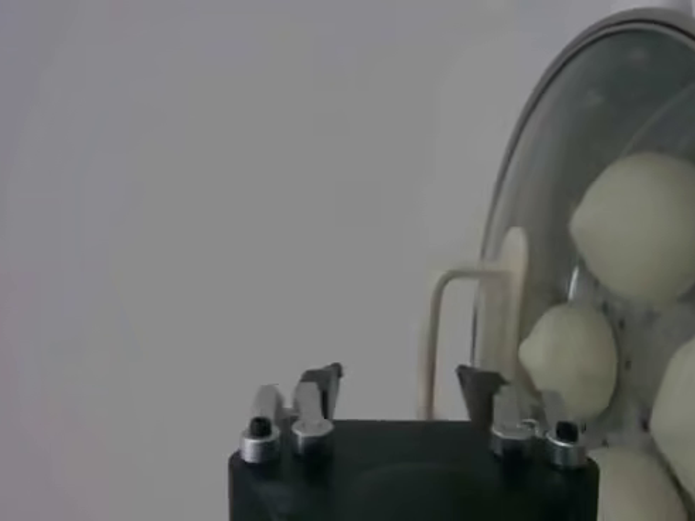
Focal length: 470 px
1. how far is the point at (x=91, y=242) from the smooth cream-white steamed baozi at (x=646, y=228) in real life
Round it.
56 cm
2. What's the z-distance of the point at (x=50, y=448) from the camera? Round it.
59 cm
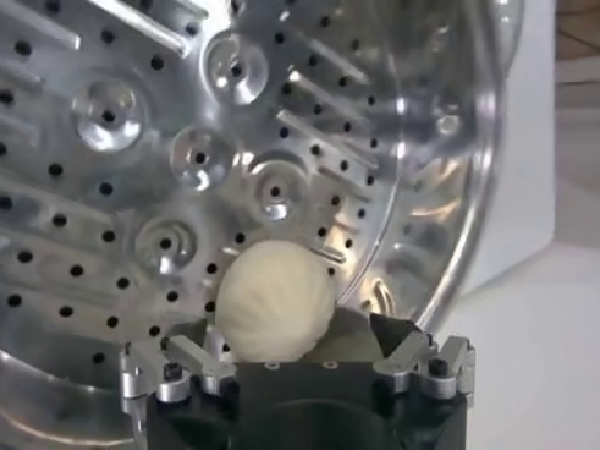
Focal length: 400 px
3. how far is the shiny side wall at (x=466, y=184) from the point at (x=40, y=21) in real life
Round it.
24 cm
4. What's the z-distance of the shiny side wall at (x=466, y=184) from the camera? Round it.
25 cm
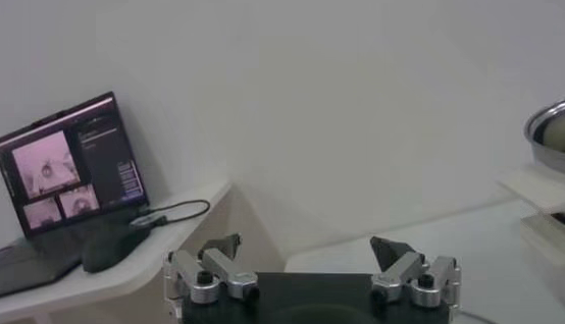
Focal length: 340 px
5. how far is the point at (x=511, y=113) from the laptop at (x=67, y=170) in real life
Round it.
93 cm
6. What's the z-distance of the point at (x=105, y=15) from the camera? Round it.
70 cm
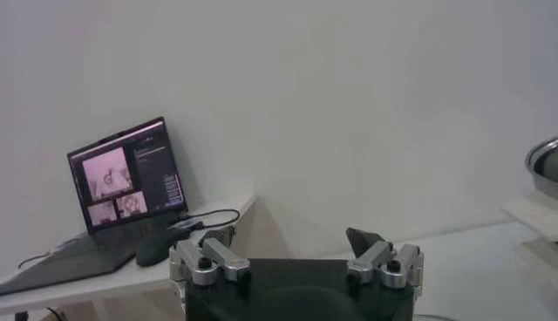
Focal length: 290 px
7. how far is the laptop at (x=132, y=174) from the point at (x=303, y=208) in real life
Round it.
48 cm
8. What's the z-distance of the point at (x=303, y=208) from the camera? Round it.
72 cm
